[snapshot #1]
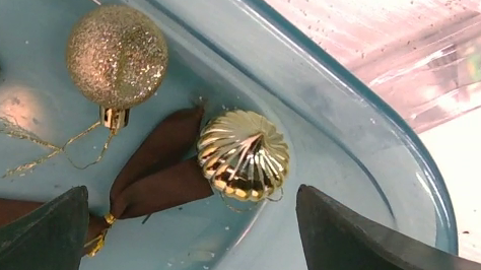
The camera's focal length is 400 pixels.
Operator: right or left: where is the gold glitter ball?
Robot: Left.
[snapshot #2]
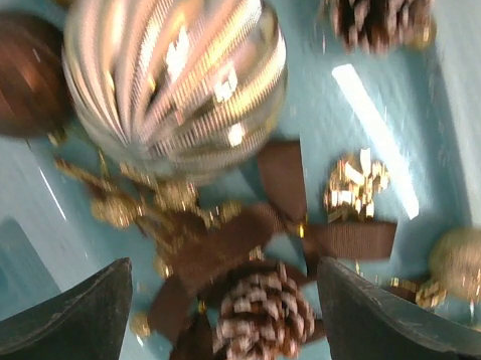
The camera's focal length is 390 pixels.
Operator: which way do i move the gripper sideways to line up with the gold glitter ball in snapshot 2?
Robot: Right.
